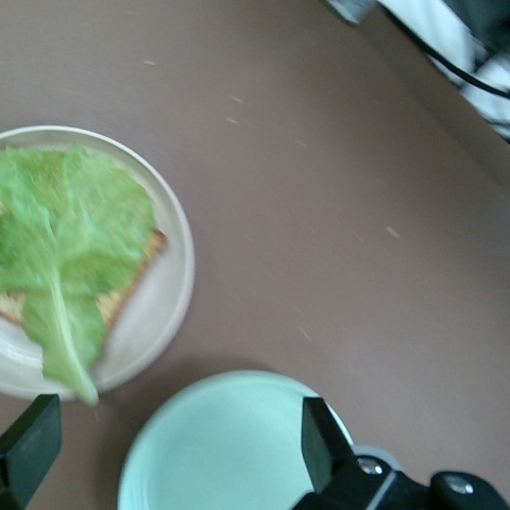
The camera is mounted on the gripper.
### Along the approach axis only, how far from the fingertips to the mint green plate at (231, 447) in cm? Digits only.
15.6

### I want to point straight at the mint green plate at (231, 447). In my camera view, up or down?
down

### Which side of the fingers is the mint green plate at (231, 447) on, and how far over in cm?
right 2.8

